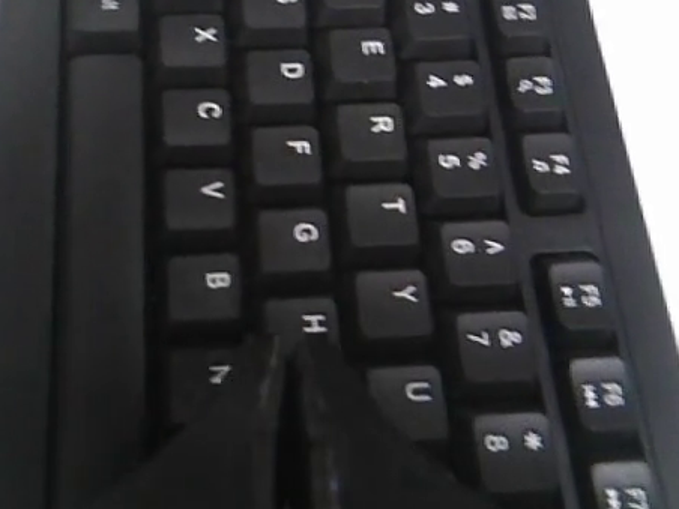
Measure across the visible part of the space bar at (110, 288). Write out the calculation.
Real size ≈ 1.8 cm
Edges: (57, 287), (144, 289)
Size in the image = √((144 - 57)² + (289 - 287)²) = 87 px
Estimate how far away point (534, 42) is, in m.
0.170
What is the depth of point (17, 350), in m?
0.144
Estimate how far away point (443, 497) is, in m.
0.069
